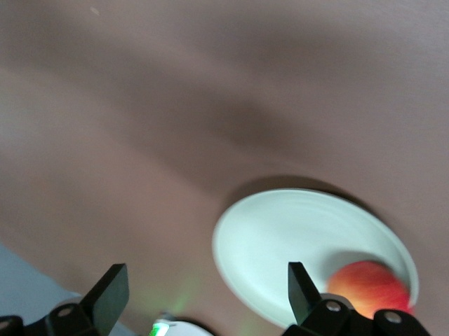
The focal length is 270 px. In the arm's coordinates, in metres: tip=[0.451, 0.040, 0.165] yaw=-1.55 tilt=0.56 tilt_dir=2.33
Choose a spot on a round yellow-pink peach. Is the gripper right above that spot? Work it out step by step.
Round yellow-pink peach: pixel (368, 287)
Where the gripper would land: (278, 159)
Gap right in the picture ≈ 0.109 m
Gap up in the picture ≈ -0.088 m
Picture right, in the arm's axes = (cos(yaw), sin(yaw)) = (cos(-1.55), sin(-1.55)) = (0.021, -1.000)
Picture up, in the arm's axes = (-sin(yaw), cos(yaw)) = (1.000, 0.021)
Move = gap right × picture right + gap up × picture up = 0.109 × (0.021, -1.000) + (-0.088) × (1.000, 0.021) = (-0.086, -0.111) m
Target = tip + move = (0.451, 0.040) + (-0.086, -0.111) = (0.365, -0.071) m
Length of the move = √((-0.086)² + (-0.111)²) = 0.140 m
Lined up (within 0.02 m)? 0.140 ≥ 0.02, so no
